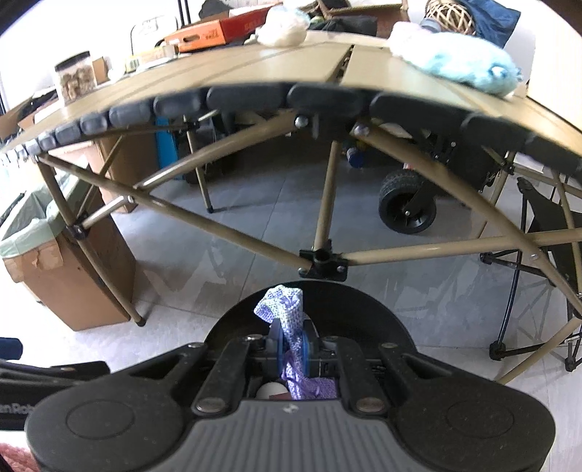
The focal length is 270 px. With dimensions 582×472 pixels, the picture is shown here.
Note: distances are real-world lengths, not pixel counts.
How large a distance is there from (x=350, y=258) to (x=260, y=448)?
22.9 cm

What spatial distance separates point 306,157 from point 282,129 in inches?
37.03

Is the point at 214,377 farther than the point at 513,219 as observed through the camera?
No

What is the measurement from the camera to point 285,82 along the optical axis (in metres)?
0.078

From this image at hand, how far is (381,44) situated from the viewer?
1.371 ft

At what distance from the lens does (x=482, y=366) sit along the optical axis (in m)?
0.459

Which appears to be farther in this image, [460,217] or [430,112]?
[460,217]

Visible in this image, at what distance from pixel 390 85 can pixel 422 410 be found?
10.4 centimetres

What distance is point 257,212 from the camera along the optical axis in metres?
0.819

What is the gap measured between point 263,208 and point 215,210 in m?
0.155

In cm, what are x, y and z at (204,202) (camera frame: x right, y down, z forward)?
(-29.7, -20.1, 87.1)

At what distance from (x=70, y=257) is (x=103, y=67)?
1.321 metres

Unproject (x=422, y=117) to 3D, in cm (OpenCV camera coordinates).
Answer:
(4.2, -4.7, 7.2)

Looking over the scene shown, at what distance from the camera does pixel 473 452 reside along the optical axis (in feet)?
0.109

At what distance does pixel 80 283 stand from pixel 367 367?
0.591 metres

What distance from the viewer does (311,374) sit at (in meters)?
0.089

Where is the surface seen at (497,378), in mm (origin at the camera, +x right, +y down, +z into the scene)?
(459, 261, 433)

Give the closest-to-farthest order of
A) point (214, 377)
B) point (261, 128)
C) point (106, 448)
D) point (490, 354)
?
point (106, 448) < point (214, 377) < point (261, 128) < point (490, 354)

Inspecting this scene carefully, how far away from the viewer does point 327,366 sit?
8.7 cm

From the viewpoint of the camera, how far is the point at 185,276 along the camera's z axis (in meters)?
0.661

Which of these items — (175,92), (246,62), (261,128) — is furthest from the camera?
(261,128)

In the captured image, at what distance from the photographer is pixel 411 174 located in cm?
65.3

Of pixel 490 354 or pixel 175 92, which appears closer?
pixel 175 92
